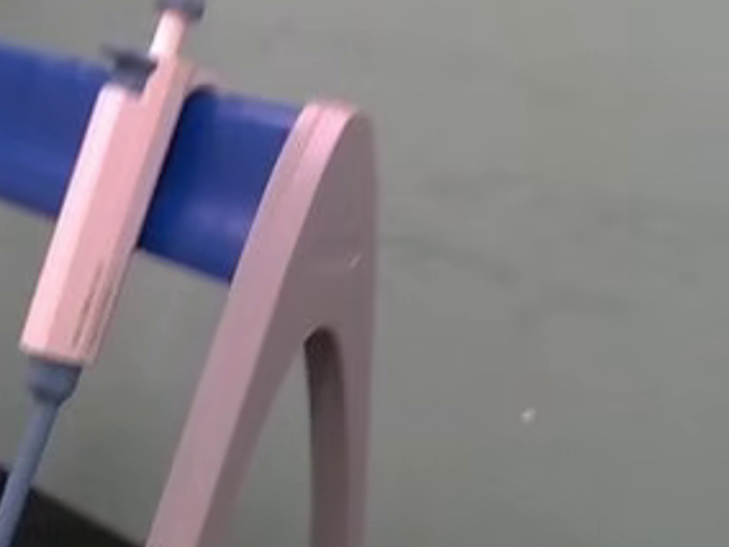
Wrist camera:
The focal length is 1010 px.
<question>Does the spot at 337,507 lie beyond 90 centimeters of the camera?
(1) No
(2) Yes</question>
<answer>1</answer>
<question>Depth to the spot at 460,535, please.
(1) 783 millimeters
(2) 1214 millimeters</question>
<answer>1</answer>
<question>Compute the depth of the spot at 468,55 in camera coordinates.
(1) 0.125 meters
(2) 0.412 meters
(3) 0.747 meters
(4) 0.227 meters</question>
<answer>3</answer>
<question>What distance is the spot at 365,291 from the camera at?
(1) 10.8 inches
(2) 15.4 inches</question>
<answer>2</answer>
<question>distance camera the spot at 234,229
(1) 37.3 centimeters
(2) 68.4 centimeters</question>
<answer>1</answer>
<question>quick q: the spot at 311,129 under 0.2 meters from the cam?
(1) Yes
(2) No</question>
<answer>2</answer>
